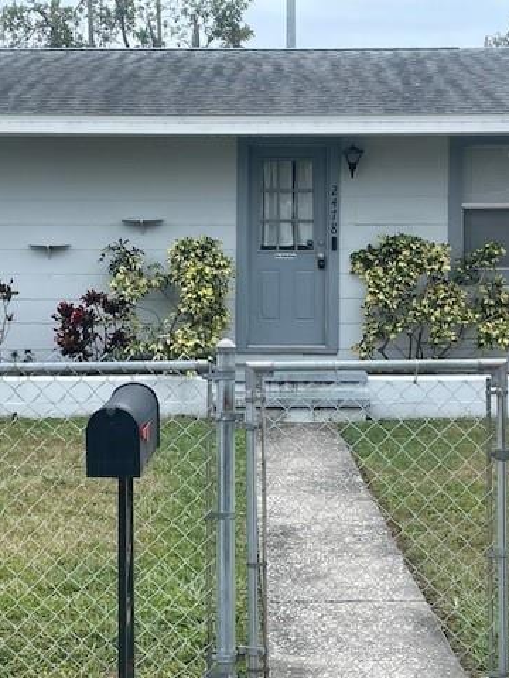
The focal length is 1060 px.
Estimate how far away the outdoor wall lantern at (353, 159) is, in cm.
996.9
